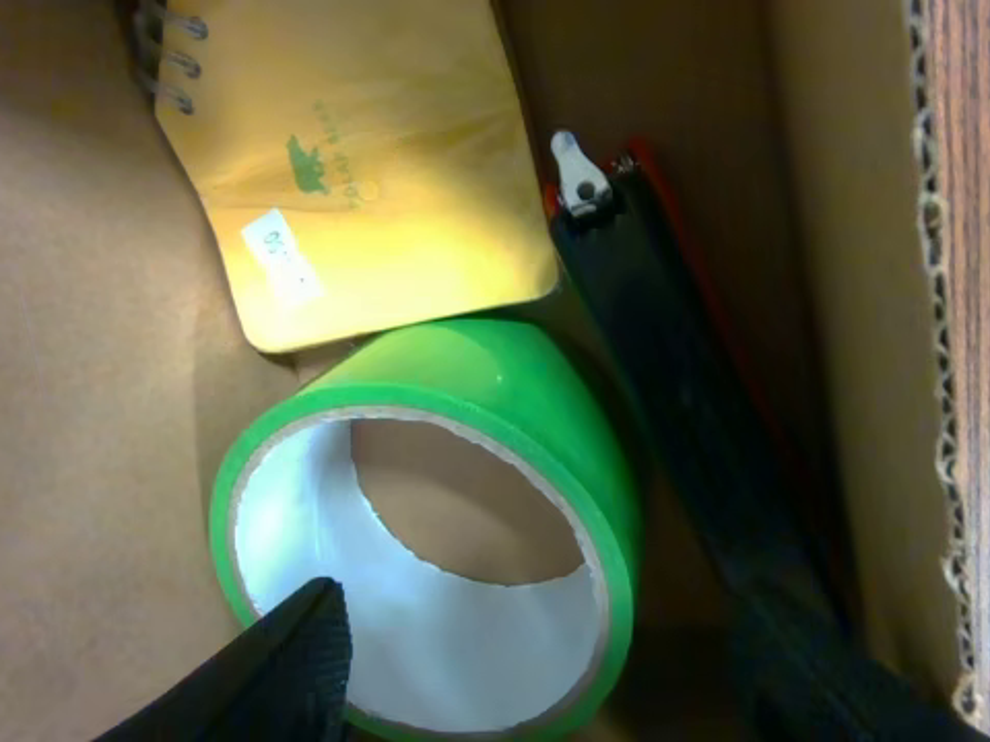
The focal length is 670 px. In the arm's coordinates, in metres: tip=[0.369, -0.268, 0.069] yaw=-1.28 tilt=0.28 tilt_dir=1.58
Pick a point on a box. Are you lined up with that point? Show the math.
Box: at (81, 380)
Spot straight below the gripper: (581, 513)
Offset right in the image ≈ -0.093 m
Offset up in the image ≈ 0.018 m
Image right, in the arm's axes = (cos(yaw), sin(yaw)) = (cos(-1.28), sin(-1.28)) = (0.287, -0.958)
Image up, in the arm's axes = (-sin(yaw), cos(yaw)) = (0.958, 0.287)
Move = offset right * image right + offset up * image up = -0.093 * (0.287, -0.958) + 0.018 * (0.958, 0.287) = (-0.009, 0.094) m
New position = tip + move = (0.369, -0.268) + (-0.009, 0.094) = (0.360, -0.174) m
Length of the move = sqrt((-0.009)^2 + 0.094^2) = 0.094 m
Lined up (within 0.02 m)? 0.094 >= 0.02, so no
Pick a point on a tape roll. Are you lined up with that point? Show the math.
Tape roll: at (489, 658)
Spot straight below the gripper: (581, 513)
Offset right in the image ≈ -0.025 m
Offset up in the image ≈ -0.057 m
Image right, in the arm's axes = (cos(yaw), sin(yaw)) = (cos(-1.28), sin(-1.28)) = (0.287, -0.958)
Image up, in the arm's axes = (-sin(yaw), cos(yaw)) = (0.958, 0.287)
Move = offset right * image right + offset up * image up = -0.025 * (0.287, -0.958) + (-0.057) * (0.958, 0.287) = (-0.062, 0.008) m
New position = tip + move = (0.369, -0.268) + (-0.062, 0.008) = (0.307, -0.260) m
Length of the move = sqrt((-0.062)^2 + 0.008^2) = 0.063 m
Lined up (within 0.02 m)? 0.063 >= 0.02, so no
